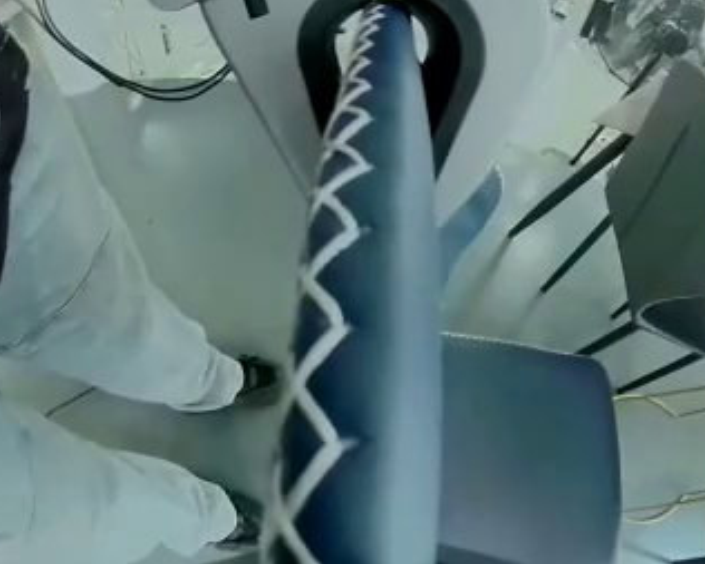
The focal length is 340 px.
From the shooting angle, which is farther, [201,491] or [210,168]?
[210,168]

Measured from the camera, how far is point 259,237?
108.7cm

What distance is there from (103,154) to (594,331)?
6.851 ft

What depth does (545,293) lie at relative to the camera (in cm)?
116.2

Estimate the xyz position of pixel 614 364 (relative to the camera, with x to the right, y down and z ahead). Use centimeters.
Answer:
(97.0, 25.1, 101.3)

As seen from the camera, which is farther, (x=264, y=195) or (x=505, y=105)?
(x=264, y=195)

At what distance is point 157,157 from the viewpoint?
125.8 centimetres

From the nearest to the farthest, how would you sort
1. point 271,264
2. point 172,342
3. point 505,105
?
point 505,105 → point 172,342 → point 271,264

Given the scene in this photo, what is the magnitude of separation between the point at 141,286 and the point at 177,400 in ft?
0.979

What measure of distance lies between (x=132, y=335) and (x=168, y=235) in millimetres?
755

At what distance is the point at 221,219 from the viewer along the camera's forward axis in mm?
1113

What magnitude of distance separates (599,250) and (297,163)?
161.0 centimetres

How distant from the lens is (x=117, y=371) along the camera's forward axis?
1.391 ft

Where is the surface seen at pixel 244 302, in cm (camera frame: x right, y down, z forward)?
(-31.5, 5.1, 97.0)

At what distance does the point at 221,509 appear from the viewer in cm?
57.3

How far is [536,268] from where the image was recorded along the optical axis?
3.993 feet

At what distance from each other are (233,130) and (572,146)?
208.1 centimetres

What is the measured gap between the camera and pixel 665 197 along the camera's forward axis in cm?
51.5

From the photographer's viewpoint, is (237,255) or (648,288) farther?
(237,255)

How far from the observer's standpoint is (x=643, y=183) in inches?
23.48

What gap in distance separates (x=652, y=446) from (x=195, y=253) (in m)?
1.781

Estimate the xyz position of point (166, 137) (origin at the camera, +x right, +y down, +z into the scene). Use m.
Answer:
(-0.751, -0.625, 1.319)

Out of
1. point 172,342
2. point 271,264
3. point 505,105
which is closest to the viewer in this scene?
point 505,105
